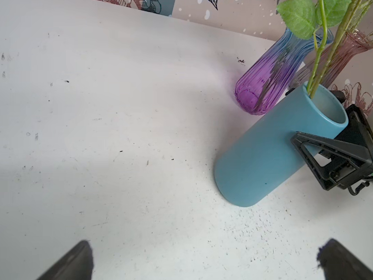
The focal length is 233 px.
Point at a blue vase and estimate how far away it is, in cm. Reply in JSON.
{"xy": [259, 163], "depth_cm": 33.2}
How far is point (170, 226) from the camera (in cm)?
33.7
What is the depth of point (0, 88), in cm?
34.4
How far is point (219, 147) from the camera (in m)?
0.464
